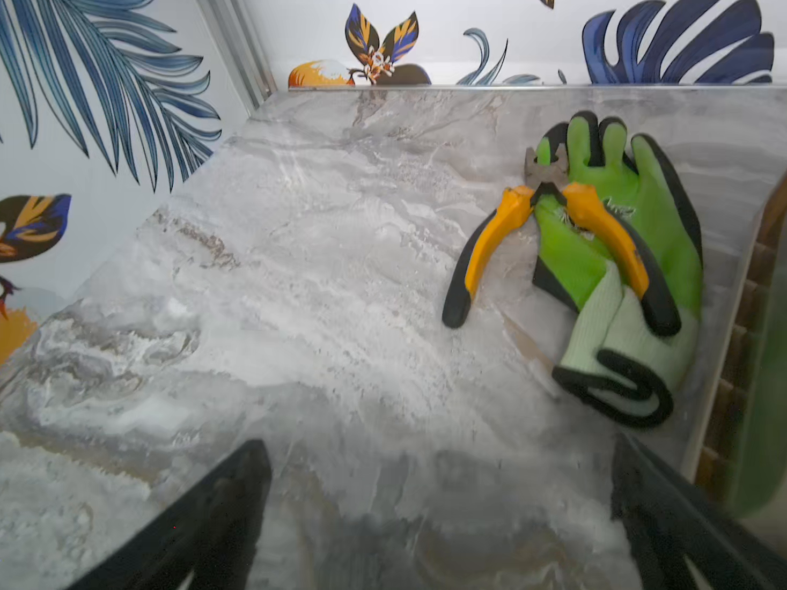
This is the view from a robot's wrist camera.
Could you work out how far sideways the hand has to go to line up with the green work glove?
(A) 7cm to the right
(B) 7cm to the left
A

